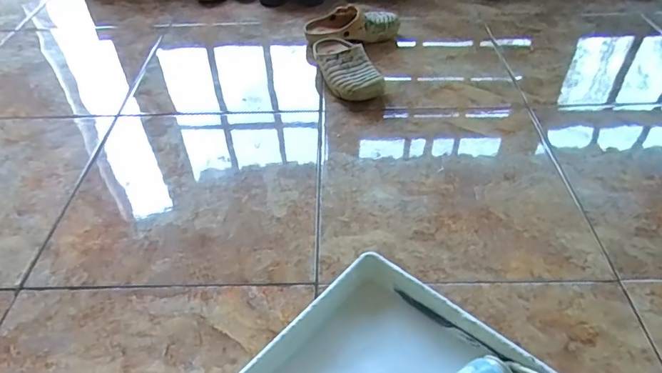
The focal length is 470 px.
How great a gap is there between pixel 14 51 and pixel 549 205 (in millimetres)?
1222

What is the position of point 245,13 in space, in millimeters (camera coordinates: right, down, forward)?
(-228, -463, 1258)

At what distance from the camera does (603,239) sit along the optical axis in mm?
673

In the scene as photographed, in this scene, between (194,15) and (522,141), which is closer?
(522,141)

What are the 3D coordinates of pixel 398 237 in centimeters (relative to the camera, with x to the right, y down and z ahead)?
(9.8, 7.4, 68.4)

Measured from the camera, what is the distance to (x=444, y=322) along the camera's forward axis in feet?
1.75

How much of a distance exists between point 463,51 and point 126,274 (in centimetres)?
84.3

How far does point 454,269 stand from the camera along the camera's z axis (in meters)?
0.64

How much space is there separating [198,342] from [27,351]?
0.681 feet

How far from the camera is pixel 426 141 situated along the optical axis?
83.6cm

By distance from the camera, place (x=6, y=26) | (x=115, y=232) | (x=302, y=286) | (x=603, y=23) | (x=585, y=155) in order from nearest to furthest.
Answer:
(x=302, y=286), (x=115, y=232), (x=585, y=155), (x=603, y=23), (x=6, y=26)

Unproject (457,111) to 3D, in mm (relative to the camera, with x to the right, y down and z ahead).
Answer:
(244, -144, 908)

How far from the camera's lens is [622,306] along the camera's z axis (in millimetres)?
596

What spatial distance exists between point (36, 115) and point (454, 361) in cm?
90.1

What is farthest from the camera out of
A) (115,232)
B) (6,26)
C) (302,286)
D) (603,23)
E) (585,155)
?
(6,26)

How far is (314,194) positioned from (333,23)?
54.8 centimetres

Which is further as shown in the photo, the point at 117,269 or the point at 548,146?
the point at 548,146

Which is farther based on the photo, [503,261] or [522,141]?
[522,141]

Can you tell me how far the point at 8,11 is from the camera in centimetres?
131.4

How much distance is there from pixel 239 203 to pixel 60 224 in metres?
0.27

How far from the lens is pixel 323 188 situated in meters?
0.76

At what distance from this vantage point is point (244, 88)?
1.89m

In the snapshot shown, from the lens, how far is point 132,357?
0.56 meters
